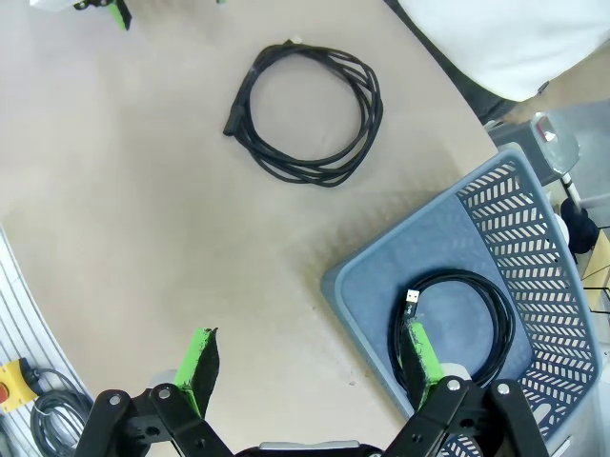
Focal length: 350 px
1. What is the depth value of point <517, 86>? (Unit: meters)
0.380 m or so.
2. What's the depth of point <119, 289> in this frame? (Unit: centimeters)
I'd estimate 33.3 cm.
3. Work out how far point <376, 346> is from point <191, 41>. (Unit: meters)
The distance is about 0.425 m.
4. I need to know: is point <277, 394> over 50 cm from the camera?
no
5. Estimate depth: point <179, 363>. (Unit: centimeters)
It's roughly 33.6 cm from the lens.
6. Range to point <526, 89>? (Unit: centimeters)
It's roughly 37.8 cm from the lens.
